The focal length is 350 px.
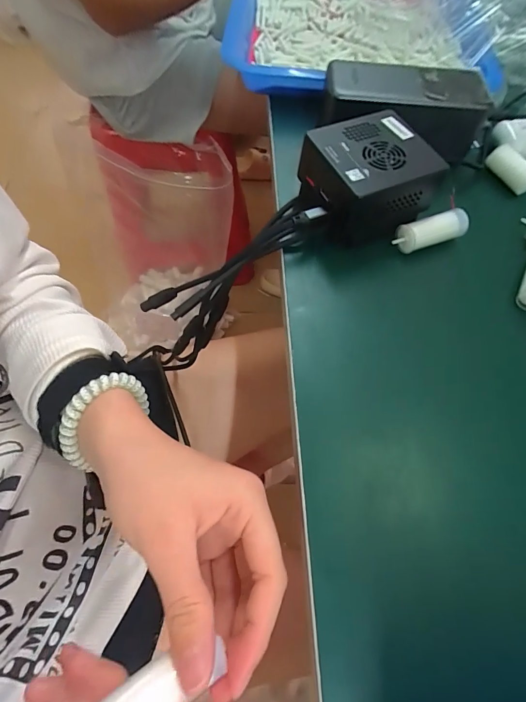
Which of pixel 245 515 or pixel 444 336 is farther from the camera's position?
pixel 444 336

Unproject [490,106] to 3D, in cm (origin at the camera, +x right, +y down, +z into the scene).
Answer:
(18.0, -19.3, 27.9)

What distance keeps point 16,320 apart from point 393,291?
0.903ft

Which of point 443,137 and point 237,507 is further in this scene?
point 443,137

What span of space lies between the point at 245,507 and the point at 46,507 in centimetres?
18.6

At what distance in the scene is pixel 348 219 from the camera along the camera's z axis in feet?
0.793

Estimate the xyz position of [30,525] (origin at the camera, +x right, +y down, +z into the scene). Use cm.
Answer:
(-16.8, 12.7, 25.6)

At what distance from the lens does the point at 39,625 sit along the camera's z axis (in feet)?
0.884

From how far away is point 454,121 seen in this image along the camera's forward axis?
11.22 inches

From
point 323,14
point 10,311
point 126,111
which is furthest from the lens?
point 126,111

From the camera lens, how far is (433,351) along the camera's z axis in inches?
11.04

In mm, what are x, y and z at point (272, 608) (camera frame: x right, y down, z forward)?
(4, 110, 151)

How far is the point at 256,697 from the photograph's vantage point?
1.939ft

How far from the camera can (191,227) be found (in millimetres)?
676

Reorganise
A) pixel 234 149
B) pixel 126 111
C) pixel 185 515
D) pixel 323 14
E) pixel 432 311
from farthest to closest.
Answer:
pixel 234 149 → pixel 126 111 → pixel 323 14 → pixel 432 311 → pixel 185 515

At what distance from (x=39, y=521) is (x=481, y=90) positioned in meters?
0.474

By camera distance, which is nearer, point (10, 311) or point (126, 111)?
point (10, 311)

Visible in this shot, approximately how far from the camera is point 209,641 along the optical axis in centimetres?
14.1

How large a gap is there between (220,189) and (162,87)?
30.6cm

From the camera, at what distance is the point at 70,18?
0.551 metres

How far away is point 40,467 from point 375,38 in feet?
1.755

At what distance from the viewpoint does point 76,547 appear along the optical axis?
0.863 ft

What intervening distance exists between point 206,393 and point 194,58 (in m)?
0.605
